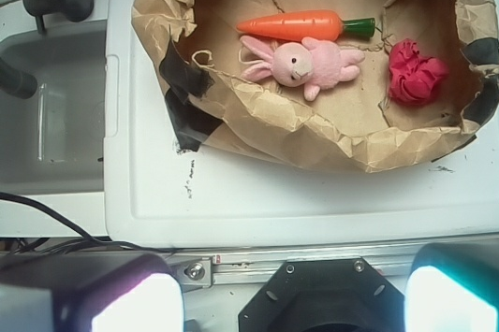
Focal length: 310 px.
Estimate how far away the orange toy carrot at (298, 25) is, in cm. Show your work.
True size ≈ 13.7 cm
Edges: (237, 27), (374, 24)
Size in the image = √((374 − 237)² + (27 − 24)²) = 137 px
Depth = focal length × true size ÷ size in the image = 310 × 13.7 ÷ 137 = 31.0 cm
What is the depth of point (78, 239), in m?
0.322
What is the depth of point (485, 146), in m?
0.304
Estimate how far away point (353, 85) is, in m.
0.309
